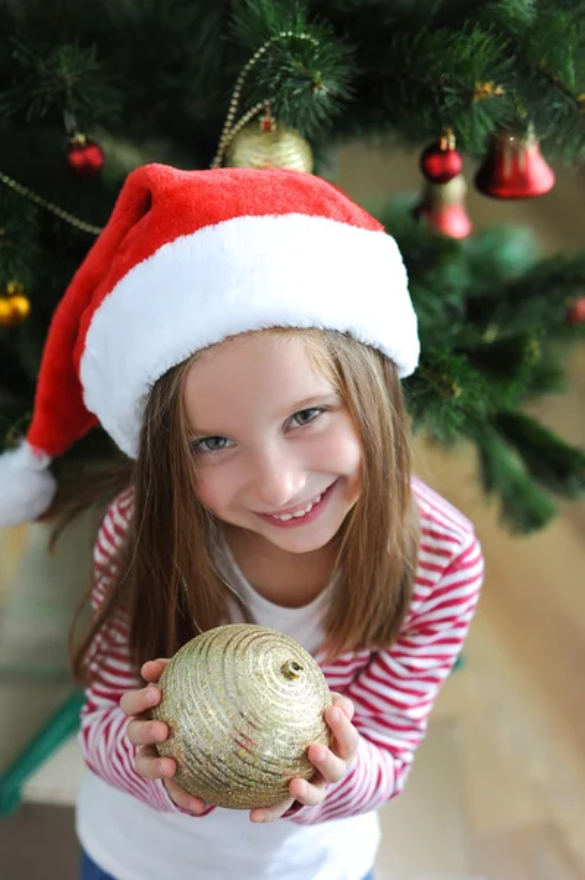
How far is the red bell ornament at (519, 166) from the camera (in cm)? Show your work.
Opposite edges: (474, 177), (555, 177)
Actual span ≈ 8.0 cm
Span in the image = 555 − 474 = 81 px
Focal length ≈ 880 px
Distance = focal length × actual span / span in the image = 880 × 8.0 / 81 = 86.9 cm
